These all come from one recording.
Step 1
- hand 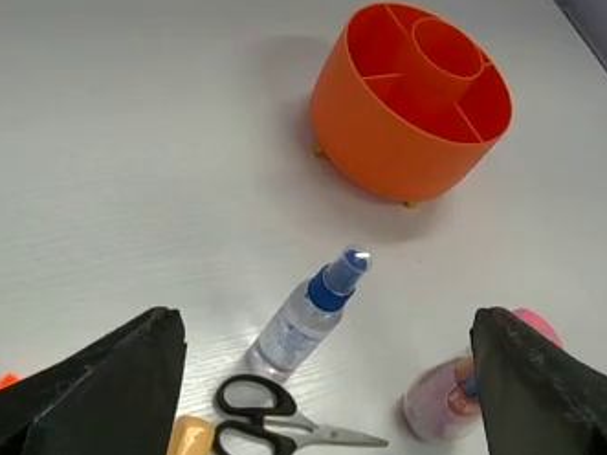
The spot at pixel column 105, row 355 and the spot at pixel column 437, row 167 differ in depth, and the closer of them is the spot at pixel column 105, row 355.
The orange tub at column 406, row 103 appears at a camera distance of 21.4 in.
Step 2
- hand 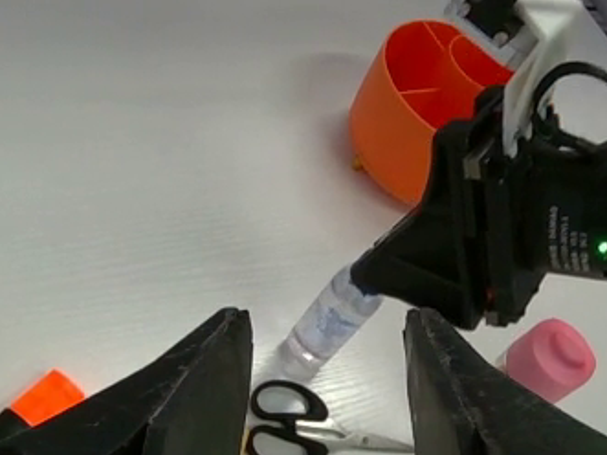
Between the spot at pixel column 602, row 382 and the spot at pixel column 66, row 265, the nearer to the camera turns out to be the spot at pixel column 66, row 265.
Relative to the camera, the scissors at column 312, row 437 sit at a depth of 17.4 in.
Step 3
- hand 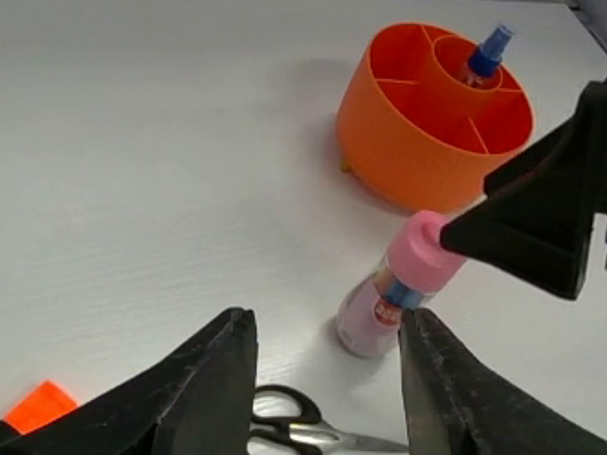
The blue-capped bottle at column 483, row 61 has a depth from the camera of 21.0 in.
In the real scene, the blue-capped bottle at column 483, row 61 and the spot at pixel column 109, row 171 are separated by 11.3 in, point to point.
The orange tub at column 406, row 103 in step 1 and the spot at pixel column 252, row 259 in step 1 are 6.6 in apart.
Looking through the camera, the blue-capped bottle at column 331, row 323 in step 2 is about 16.7 in away.
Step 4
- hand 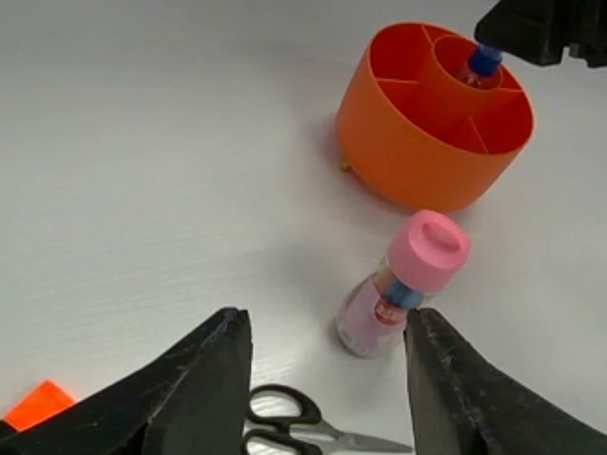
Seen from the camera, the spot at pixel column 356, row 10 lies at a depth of 29.7 in.
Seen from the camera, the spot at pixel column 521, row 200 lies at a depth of 25.9 in.
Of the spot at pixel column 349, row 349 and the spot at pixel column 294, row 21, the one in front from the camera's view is the spot at pixel column 349, row 349.
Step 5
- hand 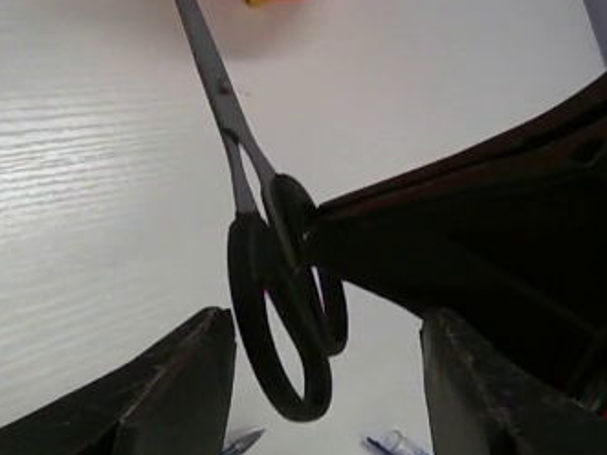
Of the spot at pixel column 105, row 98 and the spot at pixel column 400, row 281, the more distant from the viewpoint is the spot at pixel column 105, row 98.
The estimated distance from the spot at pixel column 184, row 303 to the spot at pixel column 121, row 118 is 3.3 in.
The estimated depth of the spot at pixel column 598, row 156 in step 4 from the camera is 29.3 in.
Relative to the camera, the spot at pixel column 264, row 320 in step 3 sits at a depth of 19.3 in.
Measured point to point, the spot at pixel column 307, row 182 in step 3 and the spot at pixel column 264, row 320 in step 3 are 5.4 in apart.
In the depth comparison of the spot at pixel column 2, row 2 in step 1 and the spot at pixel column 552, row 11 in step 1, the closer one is the spot at pixel column 2, row 2 in step 1.
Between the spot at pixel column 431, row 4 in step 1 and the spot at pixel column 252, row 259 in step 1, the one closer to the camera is the spot at pixel column 252, row 259 in step 1.
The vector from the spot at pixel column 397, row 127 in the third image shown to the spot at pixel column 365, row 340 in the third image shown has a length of 6.2 in.
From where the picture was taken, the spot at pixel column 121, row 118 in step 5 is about 12.5 in away.
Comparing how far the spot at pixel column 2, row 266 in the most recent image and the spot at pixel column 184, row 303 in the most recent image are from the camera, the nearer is the spot at pixel column 2, row 266 in the most recent image.
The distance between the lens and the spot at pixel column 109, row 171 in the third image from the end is 20.5 in.
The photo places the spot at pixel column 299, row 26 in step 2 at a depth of 26.8 in.
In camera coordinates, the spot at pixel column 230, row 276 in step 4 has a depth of 19.7 in.
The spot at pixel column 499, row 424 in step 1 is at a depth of 4.8 in.
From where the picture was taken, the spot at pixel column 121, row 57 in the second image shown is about 22.7 in away.
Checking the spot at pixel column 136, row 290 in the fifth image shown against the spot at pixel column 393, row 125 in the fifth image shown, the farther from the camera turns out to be the spot at pixel column 393, row 125 in the fifth image shown.
